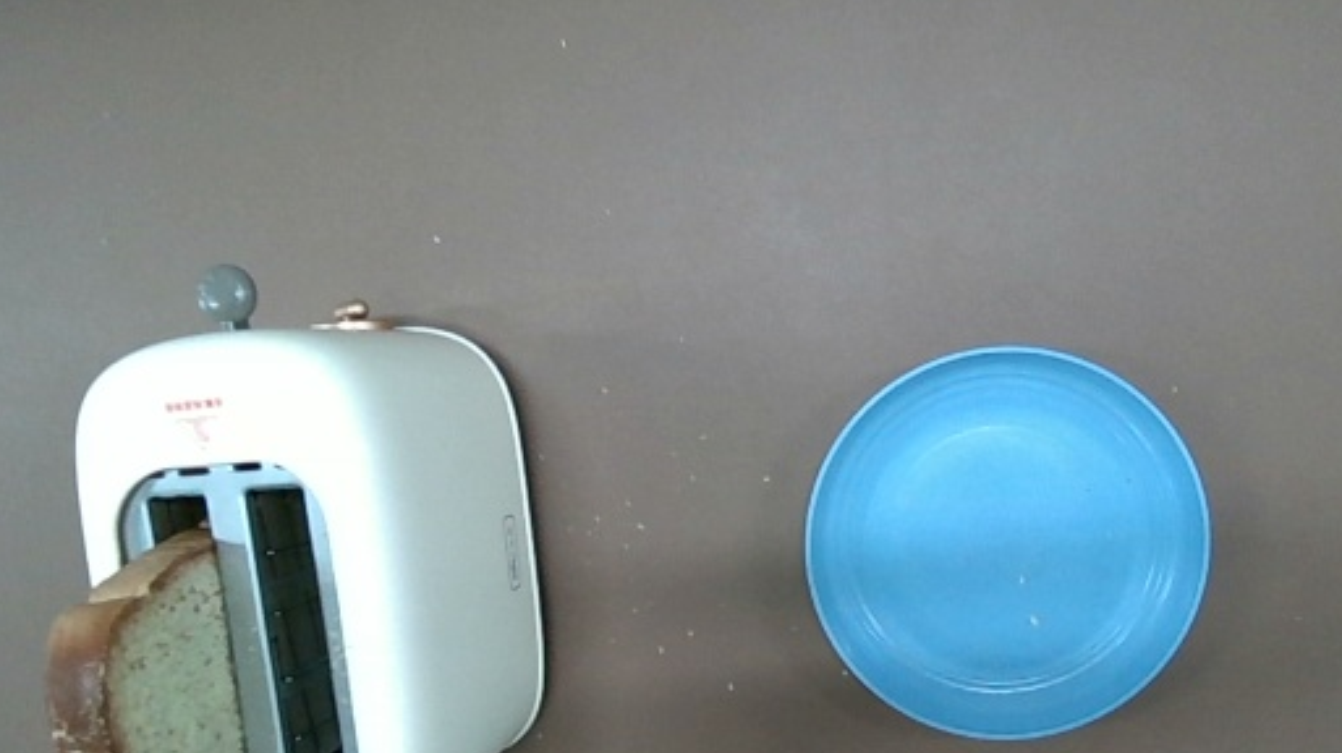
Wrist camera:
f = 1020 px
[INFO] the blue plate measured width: 8 inches
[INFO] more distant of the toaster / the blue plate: The blue plate
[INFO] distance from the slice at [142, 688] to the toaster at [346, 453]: 4 inches
